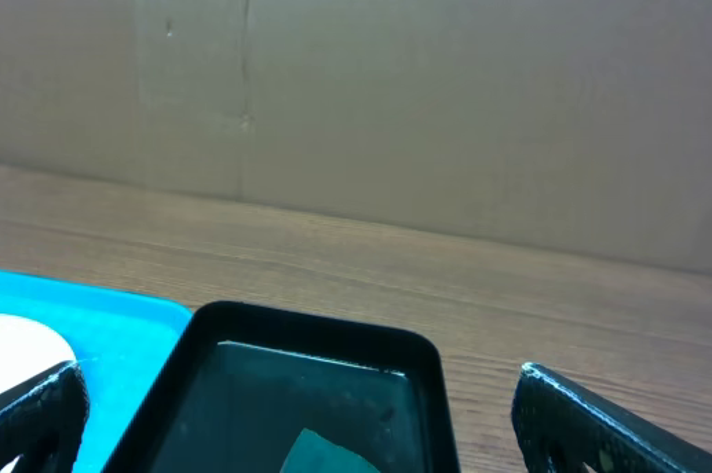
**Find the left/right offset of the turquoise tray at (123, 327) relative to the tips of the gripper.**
left: 15.0 centimetres

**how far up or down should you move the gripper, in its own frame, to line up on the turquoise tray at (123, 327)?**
down: 16.8 centimetres

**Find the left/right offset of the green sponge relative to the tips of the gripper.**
right: 1.0 centimetres

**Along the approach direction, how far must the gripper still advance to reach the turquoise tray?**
23.6 centimetres

